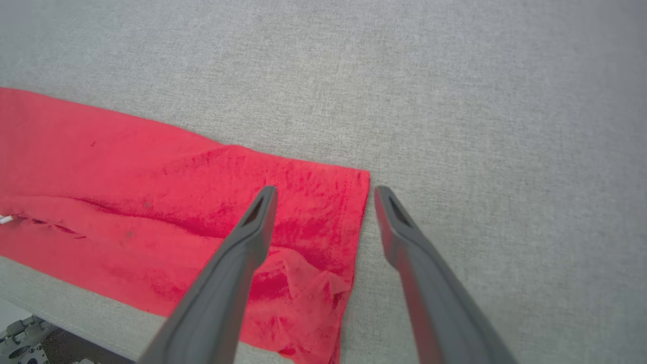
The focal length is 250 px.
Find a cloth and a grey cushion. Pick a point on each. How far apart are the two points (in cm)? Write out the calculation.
Cloth: at (129, 193), depth ≈ 19.5 cm
Grey cushion: at (472, 97), depth ≈ 19.0 cm
Offset across the image ≈ 28.3 cm
Depth offset = 19.5 - 19.0 = 0.5 cm
Total distance = √(offset across the image² + depth offset²) = √(28.3² + 0.5²) = 28.3 cm
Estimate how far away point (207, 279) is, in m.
0.066
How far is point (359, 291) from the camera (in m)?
0.165
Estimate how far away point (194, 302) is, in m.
0.061
